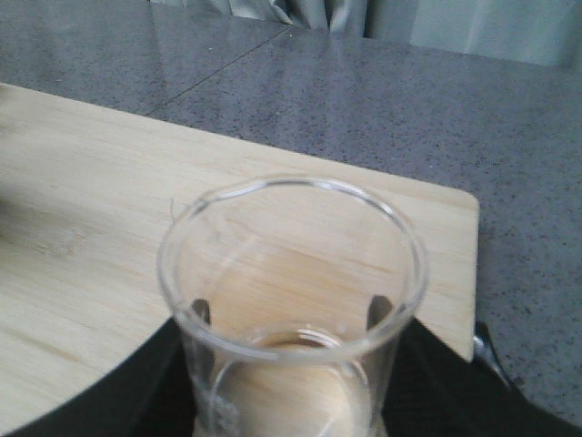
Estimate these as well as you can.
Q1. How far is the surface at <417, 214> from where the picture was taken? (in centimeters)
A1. Approx. 19.9 cm.

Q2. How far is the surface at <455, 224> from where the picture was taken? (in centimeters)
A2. Approx. 19.4 cm.

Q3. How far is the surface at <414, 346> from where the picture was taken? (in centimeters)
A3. Approx. 8.8 cm.

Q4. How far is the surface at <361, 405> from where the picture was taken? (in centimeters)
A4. Approx. 11.6 cm.

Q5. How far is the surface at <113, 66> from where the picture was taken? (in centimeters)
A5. Approx. 37.8 cm.

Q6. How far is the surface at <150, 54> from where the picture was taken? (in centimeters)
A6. Approx. 41.3 cm.

